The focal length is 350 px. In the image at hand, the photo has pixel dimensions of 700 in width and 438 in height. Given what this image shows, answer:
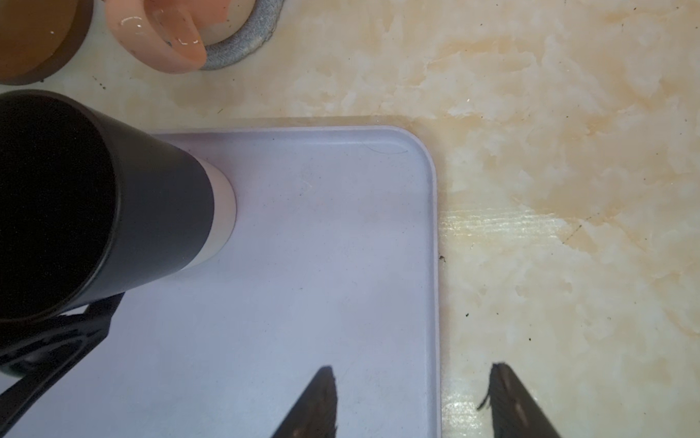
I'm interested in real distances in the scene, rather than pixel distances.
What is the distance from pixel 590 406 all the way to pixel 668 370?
54mm

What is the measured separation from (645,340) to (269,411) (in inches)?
9.68

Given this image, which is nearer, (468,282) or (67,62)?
(468,282)

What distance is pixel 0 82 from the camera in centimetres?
29.6

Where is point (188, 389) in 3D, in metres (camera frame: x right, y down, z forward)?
(-0.103, 0.104, 0.262)

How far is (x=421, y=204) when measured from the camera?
22.7 cm

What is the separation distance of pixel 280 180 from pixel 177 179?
0.069 meters

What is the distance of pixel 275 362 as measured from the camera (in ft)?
0.818

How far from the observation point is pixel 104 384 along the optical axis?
27.6cm

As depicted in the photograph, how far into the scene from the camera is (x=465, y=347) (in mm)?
224

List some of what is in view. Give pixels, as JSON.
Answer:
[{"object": "black cup", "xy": [72, 208]}]

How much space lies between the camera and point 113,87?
28.4cm

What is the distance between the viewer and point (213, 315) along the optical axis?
260mm

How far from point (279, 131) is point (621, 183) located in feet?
0.757

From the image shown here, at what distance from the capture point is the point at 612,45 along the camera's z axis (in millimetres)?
202

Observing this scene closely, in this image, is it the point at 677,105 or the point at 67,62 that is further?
the point at 67,62

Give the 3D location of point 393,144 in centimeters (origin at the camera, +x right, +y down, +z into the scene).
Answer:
(3.1, -4.8, 23.1)
